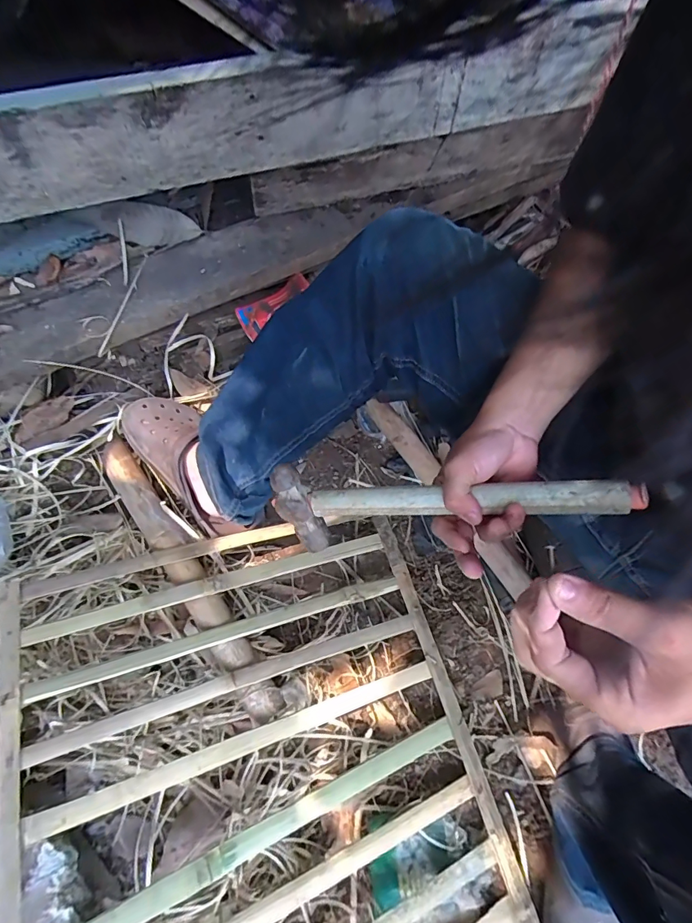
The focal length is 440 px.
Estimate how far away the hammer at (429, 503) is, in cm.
36.8
